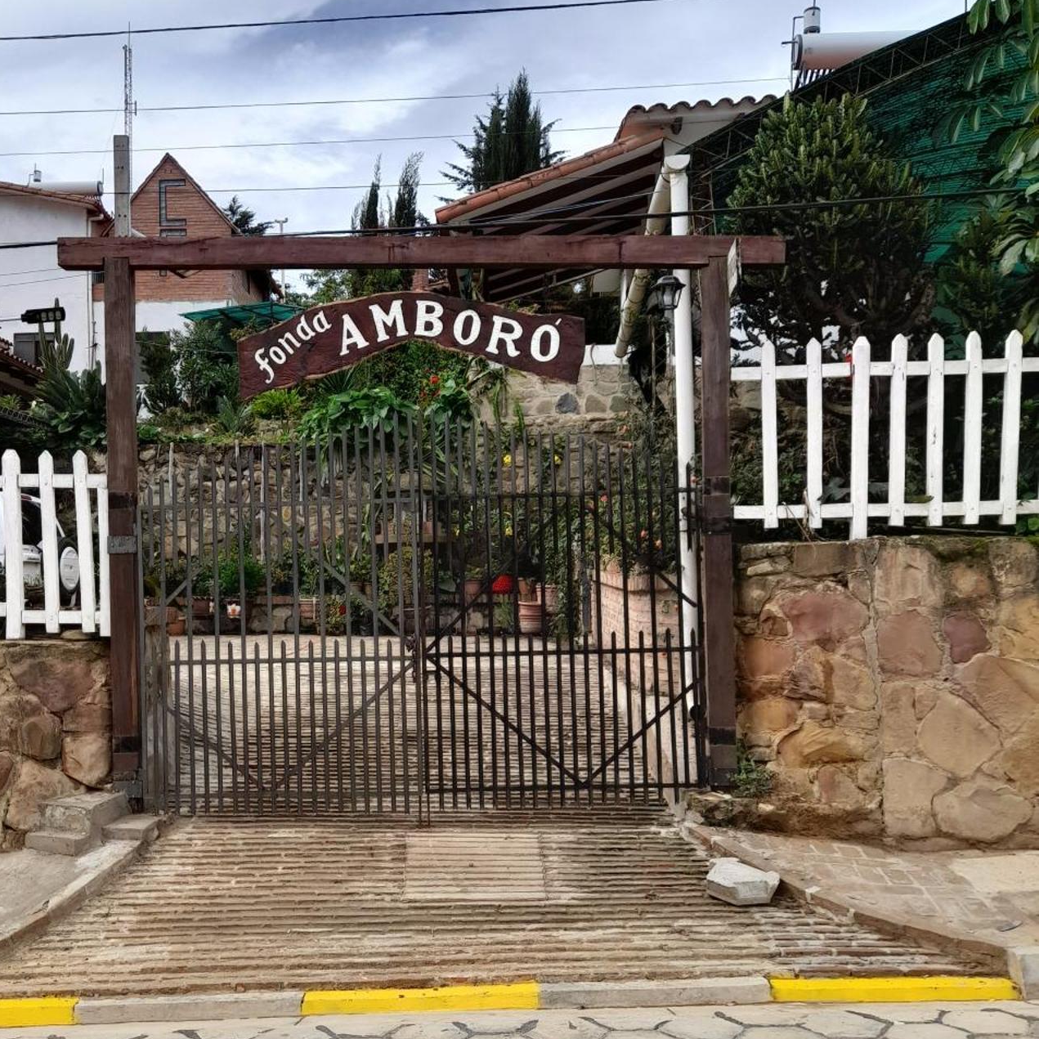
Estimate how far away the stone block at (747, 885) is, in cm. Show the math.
Edge pixels: (707, 873), (775, 896)
Real size ≈ 35.3 cm
Size in pixels = √((775 - 707)² + (896 - 873)²) = 72 px
Focal length ≈ 1160 px
Distance from the camera = focal length × real size / size in pixels = 1160 × 35.3 / 72 = 568.7 cm
